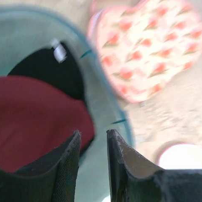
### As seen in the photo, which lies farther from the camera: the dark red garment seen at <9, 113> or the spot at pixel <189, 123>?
the spot at pixel <189, 123>

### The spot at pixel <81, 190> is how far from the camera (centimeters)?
about 27.1 centimeters

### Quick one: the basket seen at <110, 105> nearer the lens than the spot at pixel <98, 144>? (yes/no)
yes

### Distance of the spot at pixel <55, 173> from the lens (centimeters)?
about 7.0 centimeters

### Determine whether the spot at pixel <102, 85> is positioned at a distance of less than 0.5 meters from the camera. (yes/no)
yes

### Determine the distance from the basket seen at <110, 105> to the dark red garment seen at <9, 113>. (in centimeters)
about 11.8 centimeters

